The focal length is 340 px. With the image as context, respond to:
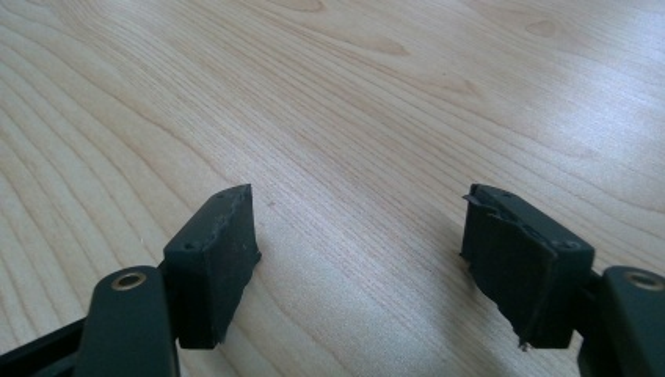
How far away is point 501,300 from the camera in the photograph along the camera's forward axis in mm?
77

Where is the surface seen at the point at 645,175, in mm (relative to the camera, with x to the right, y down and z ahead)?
(111, -5, 120)

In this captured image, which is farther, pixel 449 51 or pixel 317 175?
pixel 449 51

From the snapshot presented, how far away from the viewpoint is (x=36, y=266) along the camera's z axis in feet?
0.34

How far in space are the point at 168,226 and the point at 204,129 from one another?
0.04m

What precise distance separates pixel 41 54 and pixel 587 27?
254 millimetres

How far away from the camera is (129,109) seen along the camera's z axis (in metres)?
0.14

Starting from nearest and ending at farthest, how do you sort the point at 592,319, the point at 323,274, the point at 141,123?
1. the point at 592,319
2. the point at 323,274
3. the point at 141,123

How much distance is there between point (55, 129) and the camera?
0.13 metres

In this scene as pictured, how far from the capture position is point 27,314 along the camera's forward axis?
0.319ft

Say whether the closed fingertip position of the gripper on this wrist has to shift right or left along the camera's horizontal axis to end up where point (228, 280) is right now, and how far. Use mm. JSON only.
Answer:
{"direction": "left", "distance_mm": 31}

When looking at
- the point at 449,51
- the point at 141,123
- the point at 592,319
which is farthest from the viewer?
the point at 449,51

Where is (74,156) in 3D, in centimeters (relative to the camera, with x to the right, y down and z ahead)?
(-9.5, -1.2, 12.5)

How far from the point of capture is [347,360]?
91 mm

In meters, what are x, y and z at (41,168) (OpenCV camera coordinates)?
(-0.105, -0.007, 0.122)

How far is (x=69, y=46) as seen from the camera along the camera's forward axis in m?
0.16

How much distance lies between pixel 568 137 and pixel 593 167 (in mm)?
14

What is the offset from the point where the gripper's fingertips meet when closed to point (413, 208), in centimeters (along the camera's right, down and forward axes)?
(1.8, 0.0, 0.2)

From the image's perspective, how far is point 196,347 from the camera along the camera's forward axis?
0.220 feet

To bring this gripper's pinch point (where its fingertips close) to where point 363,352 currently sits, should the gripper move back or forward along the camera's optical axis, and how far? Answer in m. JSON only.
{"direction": "back", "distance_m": 0.020}

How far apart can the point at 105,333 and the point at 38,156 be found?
0.11 meters

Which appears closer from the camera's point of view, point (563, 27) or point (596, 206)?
point (596, 206)

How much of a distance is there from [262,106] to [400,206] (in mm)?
68

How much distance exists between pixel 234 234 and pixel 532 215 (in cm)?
6.5

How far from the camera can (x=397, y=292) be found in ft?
0.33

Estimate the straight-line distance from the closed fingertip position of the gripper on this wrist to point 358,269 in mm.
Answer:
20
